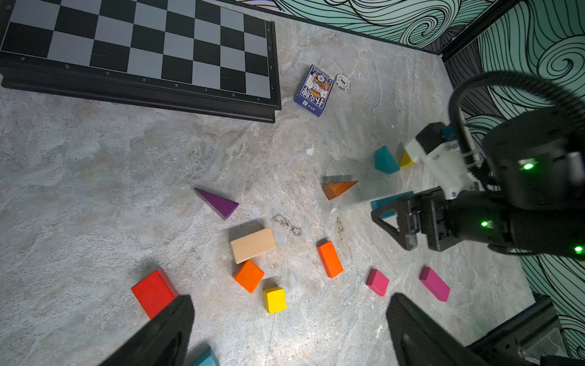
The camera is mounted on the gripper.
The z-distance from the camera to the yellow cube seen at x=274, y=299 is 27.6 centimetres.
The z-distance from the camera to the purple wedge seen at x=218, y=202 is 27.9 centimetres.
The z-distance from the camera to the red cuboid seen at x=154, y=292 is 23.0 centimetres.
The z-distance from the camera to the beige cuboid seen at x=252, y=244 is 28.0 centimetres.
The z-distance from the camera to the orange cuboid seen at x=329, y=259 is 33.2 centimetres.
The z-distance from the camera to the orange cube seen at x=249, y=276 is 26.8 centimetres.
